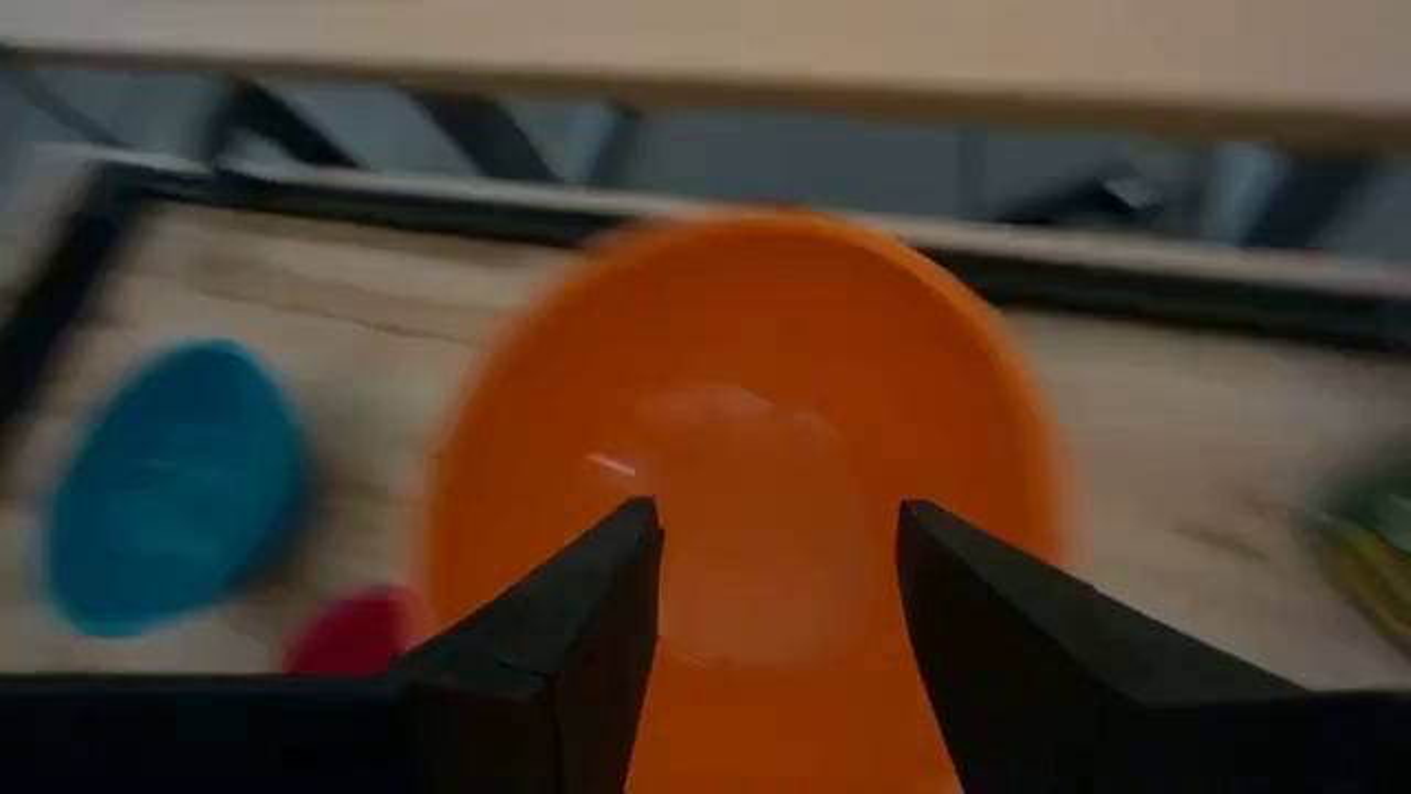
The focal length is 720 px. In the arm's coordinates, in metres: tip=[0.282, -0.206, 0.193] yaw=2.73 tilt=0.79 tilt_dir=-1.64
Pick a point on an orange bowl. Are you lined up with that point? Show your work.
Orange bowl: pixel (739, 442)
Spot straight below the gripper: (898, 621)
Gap right in the picture ~ -0.060 m
Gap up in the picture ~ 0.077 m
Picture right, in the arm's axes = (cos(yaw), sin(yaw)) = (cos(2.73), sin(2.73)) = (-0.916, 0.400)
Picture up, in the arm's axes = (-sin(yaw), cos(yaw)) = (-0.400, -0.916)
Move = gap right * picture right + gap up * picture up = -0.060 * (-0.916, 0.400) + 0.077 * (-0.400, -0.916) = (0.024, -0.095) m
Target = tip + move = (0.282, -0.206) + (0.024, -0.095) = (0.306, -0.301) m
Distance to move = sqrt(0.024**2 + (-0.095)**2) = 0.098 m
Lined up (within 0.02 m)? 0.098 >= 0.02, so no
